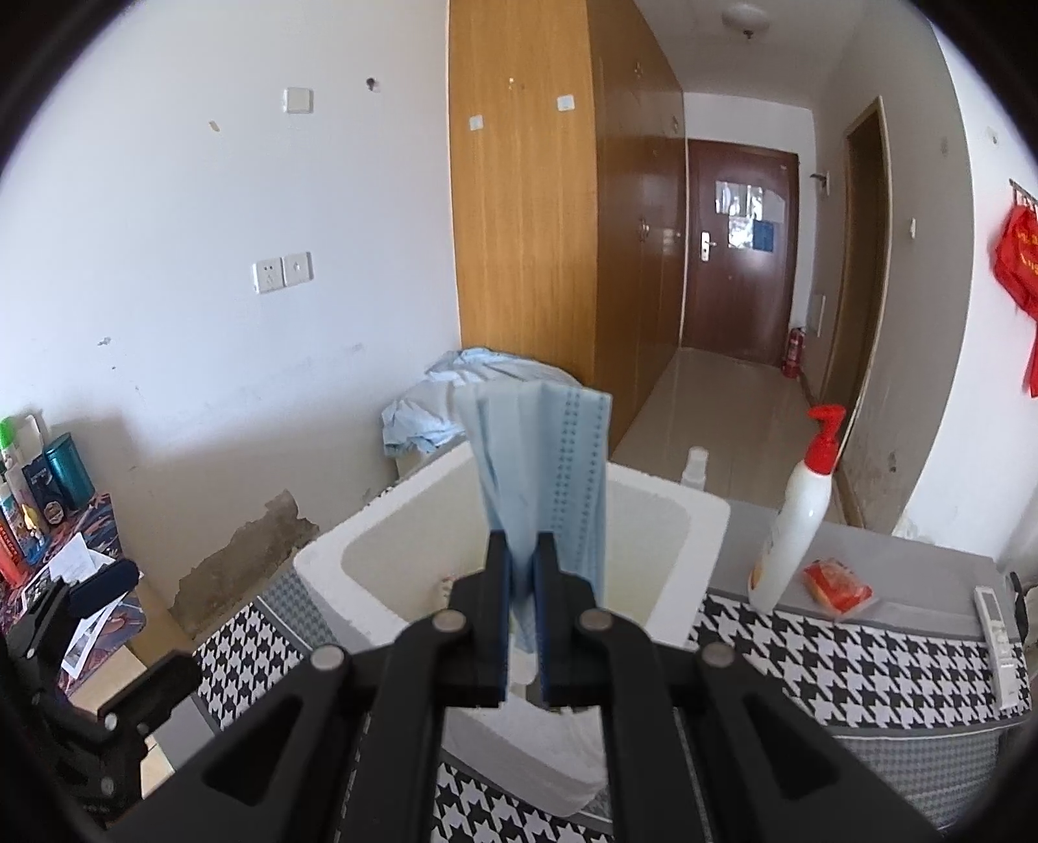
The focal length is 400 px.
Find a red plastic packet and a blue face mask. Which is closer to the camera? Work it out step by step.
Red plastic packet: pixel (830, 581), depth ~ 29.2 cm
Blue face mask: pixel (538, 437), depth ~ 11.4 cm
Compare the depths: 11.4 < 29.2
Closer to the camera: blue face mask
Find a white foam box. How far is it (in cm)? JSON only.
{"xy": [373, 574], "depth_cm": 20.4}
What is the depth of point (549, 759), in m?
0.10
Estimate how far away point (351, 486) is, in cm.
128.6
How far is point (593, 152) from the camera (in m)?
1.02
